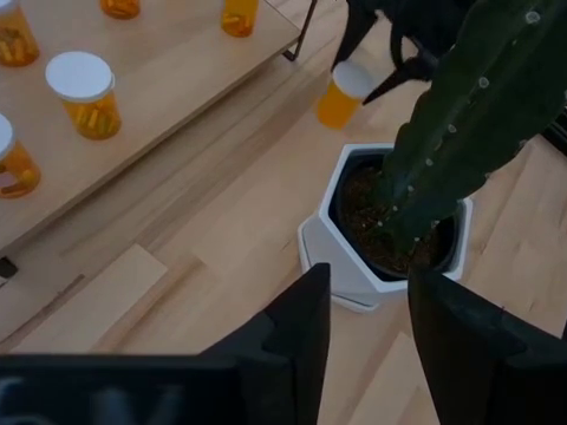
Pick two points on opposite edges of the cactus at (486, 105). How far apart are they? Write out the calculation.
Actual size ≈ 6.5 cm
Edges: (438, 69), (529, 138)
Size in pixels = √((529 − 438)² + (138 − 69)²) = 114 px
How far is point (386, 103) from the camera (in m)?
0.553
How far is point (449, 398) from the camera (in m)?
0.078
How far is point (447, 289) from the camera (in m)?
0.086
